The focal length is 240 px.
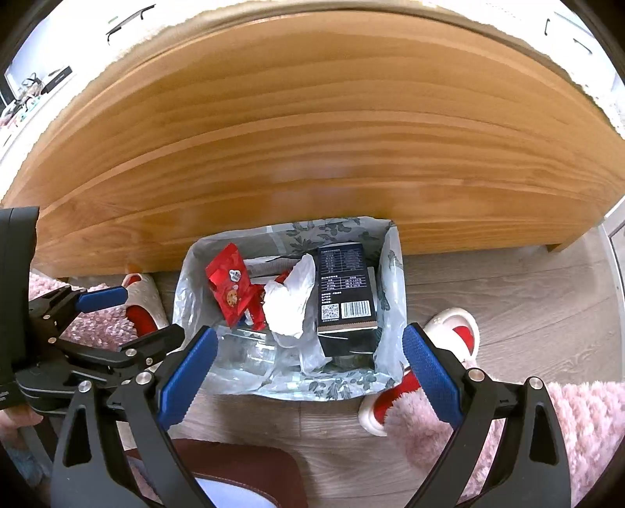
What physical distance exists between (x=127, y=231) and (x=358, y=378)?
13.92 inches

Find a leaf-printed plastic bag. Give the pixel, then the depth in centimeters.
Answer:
[393, 281], 24.1 centimeters

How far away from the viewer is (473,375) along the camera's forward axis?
66 mm

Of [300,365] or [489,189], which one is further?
[300,365]

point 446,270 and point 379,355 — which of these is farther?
point 446,270

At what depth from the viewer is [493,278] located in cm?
40.4

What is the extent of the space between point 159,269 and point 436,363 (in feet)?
1.577

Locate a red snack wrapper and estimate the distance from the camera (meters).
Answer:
(229, 285), 0.266 meters

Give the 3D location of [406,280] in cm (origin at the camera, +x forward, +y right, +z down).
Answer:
(42.1, 17.7, 4.0)

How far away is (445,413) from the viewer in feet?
0.216

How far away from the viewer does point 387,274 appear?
25.0 cm

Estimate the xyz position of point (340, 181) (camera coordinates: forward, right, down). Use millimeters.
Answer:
(217, 27, -73)

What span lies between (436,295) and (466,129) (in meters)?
0.328

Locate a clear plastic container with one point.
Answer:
(242, 352)

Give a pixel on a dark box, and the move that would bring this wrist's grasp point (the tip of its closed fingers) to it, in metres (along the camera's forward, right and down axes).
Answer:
(346, 285), offset (0.127, 0.037, -0.008)

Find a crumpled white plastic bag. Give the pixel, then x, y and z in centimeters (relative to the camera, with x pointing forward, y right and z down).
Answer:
(289, 301), at (27.4, -2.5, 4.9)

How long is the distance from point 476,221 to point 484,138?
0.509ft

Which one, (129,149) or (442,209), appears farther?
(442,209)

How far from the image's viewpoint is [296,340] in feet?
0.910

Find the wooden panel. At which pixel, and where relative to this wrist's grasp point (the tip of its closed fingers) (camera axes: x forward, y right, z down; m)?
(313, 148), offset (0.052, 0.001, -0.126)

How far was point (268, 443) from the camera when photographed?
332mm

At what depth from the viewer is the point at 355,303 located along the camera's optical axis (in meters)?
0.238

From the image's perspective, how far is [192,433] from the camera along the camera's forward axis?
13.63 inches
